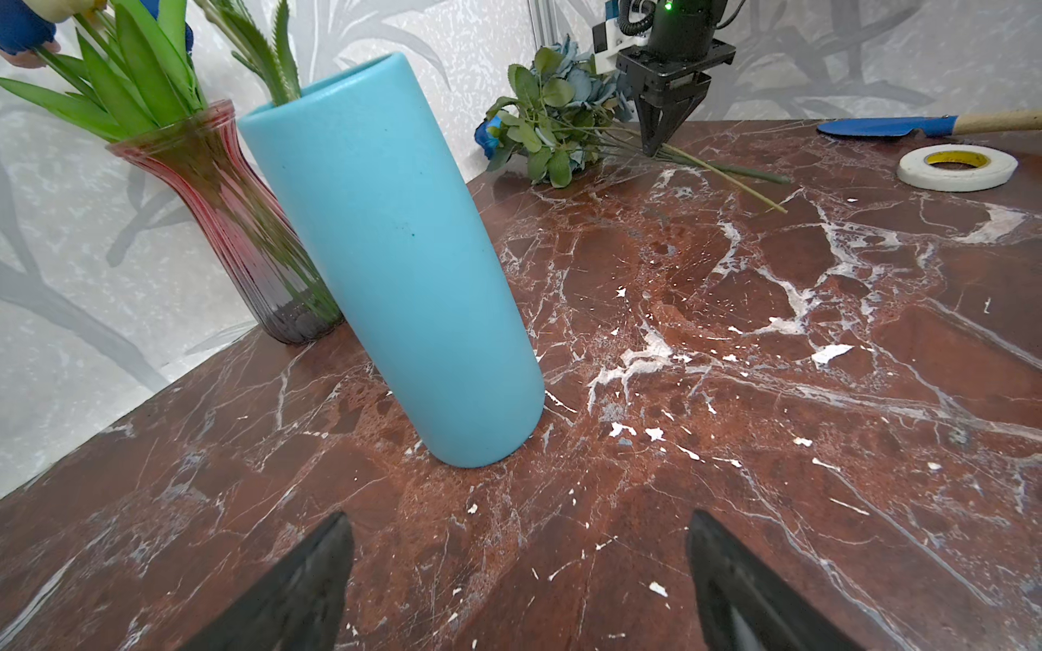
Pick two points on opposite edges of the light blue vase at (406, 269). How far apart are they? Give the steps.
Real span ≈ 8.1 cm
Endpoints: (338, 304), (486, 230)
Span in pixels = √((486 - 338)² + (304 - 230)²) = 165 px
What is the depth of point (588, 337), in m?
0.318
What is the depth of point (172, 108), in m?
0.283
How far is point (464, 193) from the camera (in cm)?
18.1
